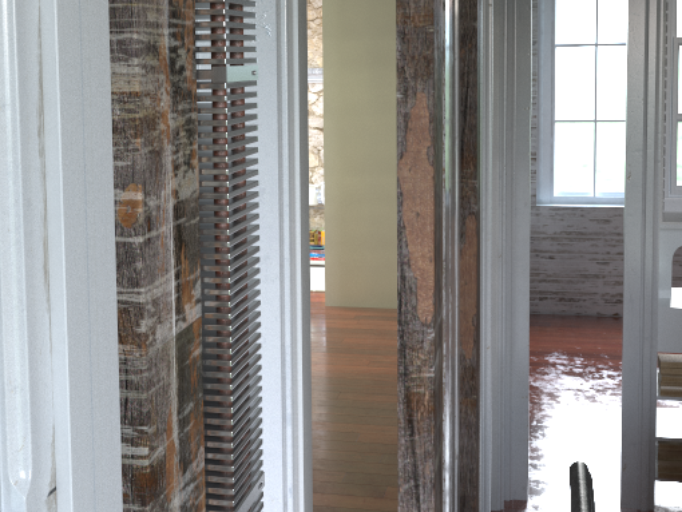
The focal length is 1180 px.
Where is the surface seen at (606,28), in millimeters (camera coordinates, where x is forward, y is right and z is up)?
(8603, 1899, 1636)

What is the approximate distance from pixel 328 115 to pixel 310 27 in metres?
2.22

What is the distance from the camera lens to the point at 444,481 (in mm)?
3024

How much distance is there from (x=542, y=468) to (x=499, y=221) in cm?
135

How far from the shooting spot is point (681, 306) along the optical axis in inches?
197

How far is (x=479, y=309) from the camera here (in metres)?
3.63

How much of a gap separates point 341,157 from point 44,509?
27.0ft

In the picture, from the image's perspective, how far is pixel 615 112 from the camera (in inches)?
342

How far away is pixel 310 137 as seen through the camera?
36.1 feet

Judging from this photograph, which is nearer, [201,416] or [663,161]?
[201,416]

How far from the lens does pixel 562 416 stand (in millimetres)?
6403

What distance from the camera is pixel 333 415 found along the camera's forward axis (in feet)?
21.0

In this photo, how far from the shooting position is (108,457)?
85 cm

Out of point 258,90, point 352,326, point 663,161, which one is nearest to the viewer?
point 258,90

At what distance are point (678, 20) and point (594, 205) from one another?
3.70 meters

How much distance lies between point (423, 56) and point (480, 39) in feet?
4.77

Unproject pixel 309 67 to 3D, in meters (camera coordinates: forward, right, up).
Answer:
(10.90, -0.29, 1.75)

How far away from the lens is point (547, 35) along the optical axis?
8.65 metres

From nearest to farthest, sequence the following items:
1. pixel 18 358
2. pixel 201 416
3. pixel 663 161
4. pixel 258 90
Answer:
pixel 18 358
pixel 201 416
pixel 258 90
pixel 663 161

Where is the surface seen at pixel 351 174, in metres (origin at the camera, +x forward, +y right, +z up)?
(8.95, 0.07, 0.62)

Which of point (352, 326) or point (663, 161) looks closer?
point (663, 161)

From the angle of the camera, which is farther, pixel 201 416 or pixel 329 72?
pixel 329 72

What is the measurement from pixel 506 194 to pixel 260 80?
269 cm
